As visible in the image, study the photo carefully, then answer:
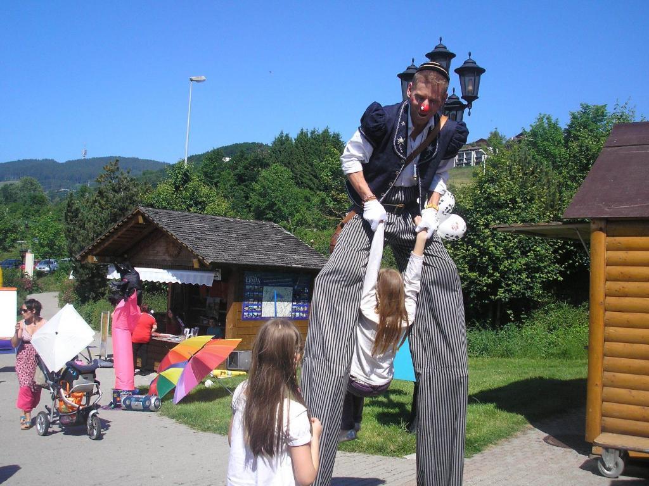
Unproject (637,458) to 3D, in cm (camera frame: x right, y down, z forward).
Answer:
(294, 203, 600)

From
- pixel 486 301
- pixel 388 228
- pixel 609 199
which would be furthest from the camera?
pixel 486 301

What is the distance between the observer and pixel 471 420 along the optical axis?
7.42 m

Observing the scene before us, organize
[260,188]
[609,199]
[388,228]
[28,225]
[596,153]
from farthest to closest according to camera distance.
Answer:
[28,225]
[260,188]
[596,153]
[609,199]
[388,228]

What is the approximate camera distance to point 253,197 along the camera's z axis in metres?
45.9

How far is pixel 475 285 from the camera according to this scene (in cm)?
1622

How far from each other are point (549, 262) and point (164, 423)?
37.1ft

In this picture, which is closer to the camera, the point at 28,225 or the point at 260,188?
the point at 260,188

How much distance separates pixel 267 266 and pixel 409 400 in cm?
513

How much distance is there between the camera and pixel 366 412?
8.03 metres

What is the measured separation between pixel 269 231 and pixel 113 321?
6.12 m

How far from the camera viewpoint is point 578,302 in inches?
718

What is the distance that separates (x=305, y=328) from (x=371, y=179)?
37.1 feet

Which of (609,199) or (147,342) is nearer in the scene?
(609,199)

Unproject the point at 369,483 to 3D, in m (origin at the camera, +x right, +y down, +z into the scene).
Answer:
(0.35, 1.86, 4.94)

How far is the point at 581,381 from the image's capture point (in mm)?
10977

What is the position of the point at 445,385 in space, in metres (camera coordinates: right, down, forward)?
(0.58, 0.68, 3.05)

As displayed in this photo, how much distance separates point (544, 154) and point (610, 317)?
33.0m

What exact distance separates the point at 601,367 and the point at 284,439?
14.3 ft

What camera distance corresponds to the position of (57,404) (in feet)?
25.1

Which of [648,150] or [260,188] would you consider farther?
[260,188]

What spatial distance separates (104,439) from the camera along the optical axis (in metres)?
7.45

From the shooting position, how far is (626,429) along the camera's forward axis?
588 centimetres
